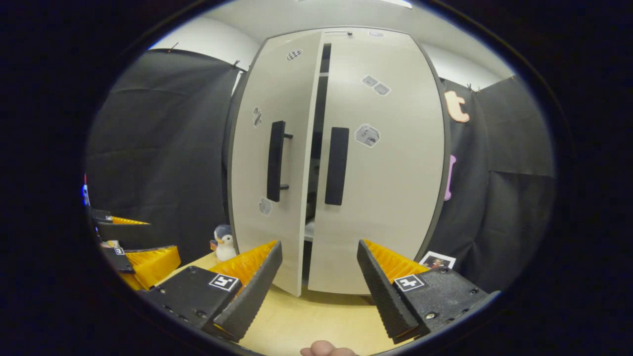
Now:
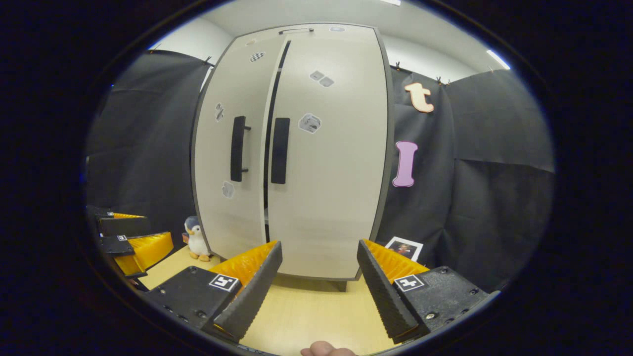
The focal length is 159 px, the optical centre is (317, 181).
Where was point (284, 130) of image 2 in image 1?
[343, 142]
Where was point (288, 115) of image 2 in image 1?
[345, 125]
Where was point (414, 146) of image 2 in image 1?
[452, 157]
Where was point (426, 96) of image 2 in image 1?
[461, 104]
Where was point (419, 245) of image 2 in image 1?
[452, 259]
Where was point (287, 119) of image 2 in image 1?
[345, 130]
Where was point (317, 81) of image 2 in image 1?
[371, 88]
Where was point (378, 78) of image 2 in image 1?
[431, 86]
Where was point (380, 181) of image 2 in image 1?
[435, 199]
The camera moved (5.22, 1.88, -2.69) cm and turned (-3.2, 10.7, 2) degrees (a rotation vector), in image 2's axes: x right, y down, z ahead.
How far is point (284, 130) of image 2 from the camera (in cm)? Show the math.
Match in image 1: (343, 142)
Lens distortion: too large to triangulate
Depth by eye ≈ 29.6 cm
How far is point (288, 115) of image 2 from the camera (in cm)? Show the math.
Match in image 1: (345, 125)
Lens distortion: too large to triangulate
Depth by eye ≈ 29.8 cm
